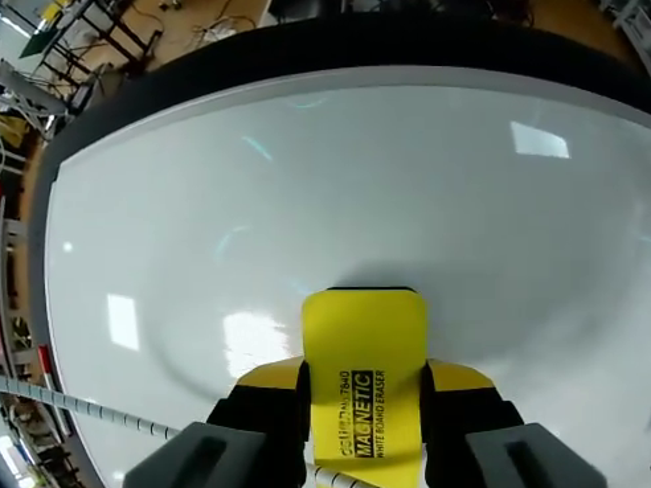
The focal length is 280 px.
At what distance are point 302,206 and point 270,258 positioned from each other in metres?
0.030

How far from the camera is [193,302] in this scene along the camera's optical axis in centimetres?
14.8

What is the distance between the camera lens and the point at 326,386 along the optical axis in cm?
9.5

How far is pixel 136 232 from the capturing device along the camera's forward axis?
164 mm

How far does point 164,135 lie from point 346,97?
0.131 m

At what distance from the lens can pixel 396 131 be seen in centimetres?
13.1

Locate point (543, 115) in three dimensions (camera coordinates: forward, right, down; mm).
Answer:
(113, 124, -77)

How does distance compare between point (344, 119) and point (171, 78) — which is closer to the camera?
point (344, 119)

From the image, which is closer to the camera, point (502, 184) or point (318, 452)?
point (318, 452)

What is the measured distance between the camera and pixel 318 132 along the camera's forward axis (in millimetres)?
140

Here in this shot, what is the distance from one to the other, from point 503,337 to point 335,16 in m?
0.229

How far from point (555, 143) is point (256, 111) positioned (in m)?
0.177

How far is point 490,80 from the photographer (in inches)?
4.78

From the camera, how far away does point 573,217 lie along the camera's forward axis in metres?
0.106

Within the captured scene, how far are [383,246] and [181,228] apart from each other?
0.388 feet

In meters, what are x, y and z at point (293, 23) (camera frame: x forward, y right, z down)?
(0.159, -0.031, -0.163)

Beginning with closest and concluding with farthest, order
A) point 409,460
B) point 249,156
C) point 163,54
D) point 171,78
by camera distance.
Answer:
point 409,460, point 249,156, point 171,78, point 163,54

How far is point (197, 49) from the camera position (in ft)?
0.575

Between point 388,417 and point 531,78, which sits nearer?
point 388,417

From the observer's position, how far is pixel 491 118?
4.74 inches

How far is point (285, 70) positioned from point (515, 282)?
17.9 centimetres

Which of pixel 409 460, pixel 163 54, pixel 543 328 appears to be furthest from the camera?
pixel 163 54

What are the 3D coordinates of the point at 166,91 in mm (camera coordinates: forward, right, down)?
(174, -134, -120)
